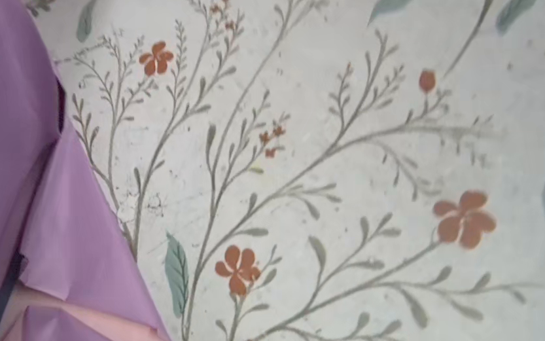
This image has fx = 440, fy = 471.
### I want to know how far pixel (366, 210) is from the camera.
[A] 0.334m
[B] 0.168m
B

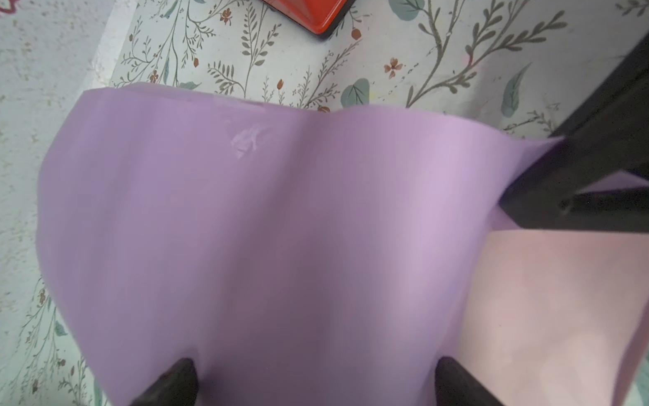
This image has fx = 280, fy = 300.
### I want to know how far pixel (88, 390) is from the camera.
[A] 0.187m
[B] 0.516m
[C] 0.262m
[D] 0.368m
C

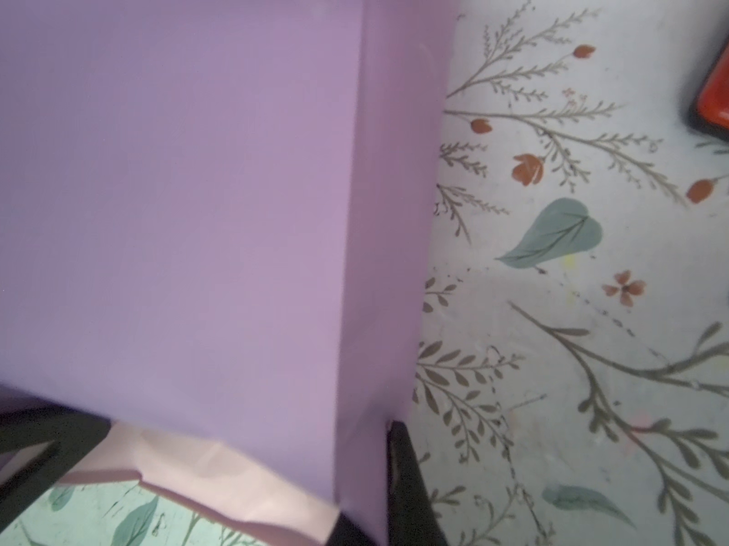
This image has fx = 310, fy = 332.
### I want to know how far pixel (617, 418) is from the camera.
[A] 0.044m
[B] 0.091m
B

